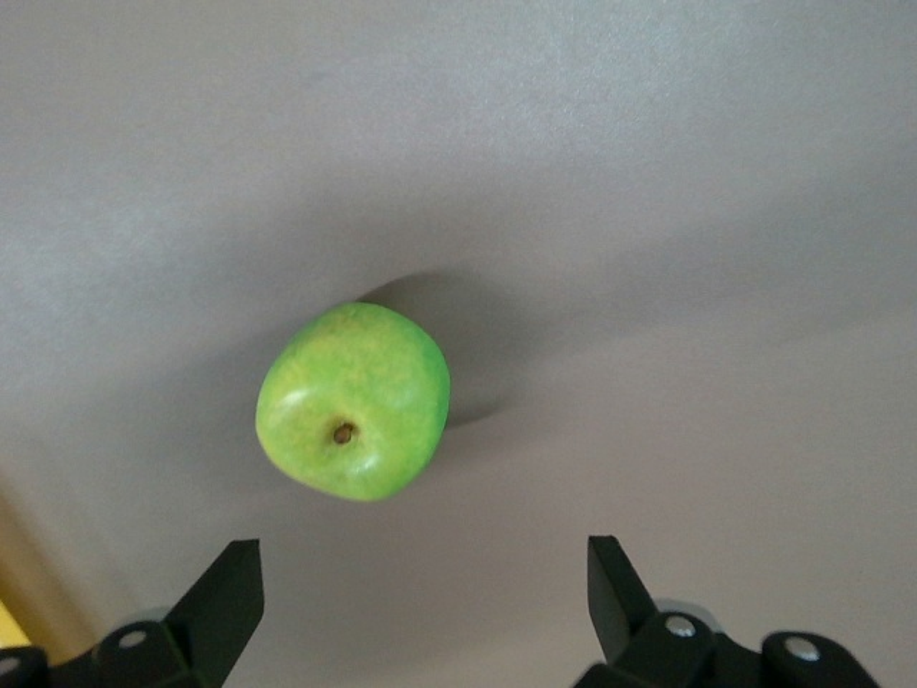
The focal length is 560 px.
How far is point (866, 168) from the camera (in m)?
0.238
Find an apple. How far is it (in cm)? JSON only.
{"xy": [354, 419], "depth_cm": 21.3}
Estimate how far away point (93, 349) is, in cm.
27.5
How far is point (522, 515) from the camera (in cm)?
30.5
